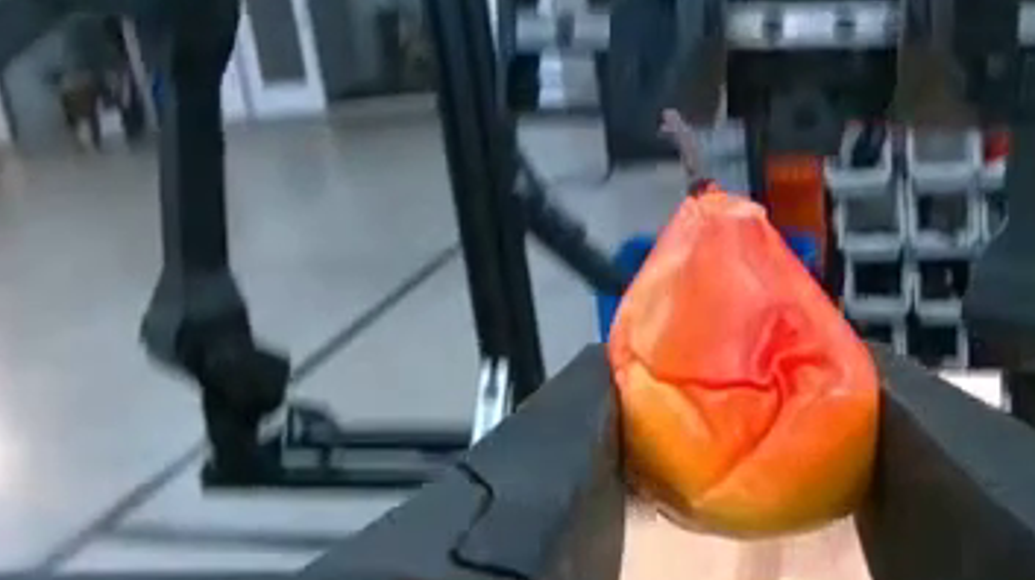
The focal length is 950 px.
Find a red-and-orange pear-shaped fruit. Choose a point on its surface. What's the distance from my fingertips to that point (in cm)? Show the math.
Where the fingertips would meet: pixel (730, 383), depth ≈ 10.9 cm
Red-and-orange pear-shaped fruit: pixel (743, 391), depth ≈ 9.2 cm
Ahead = object depth - fingertip depth = 9.2 - 10.9 = -1.7 cm
Right of the fingertips ≈ 0.0 cm
Down from the fingertips ≈ -0.2 cm
Distance = √(ahead² + right² + down²) = √((-1.7)² + 0.0² + (-0.2)²) = 1.7 cm
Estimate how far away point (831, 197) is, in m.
2.415
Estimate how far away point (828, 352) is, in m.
0.093
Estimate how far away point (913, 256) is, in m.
2.297
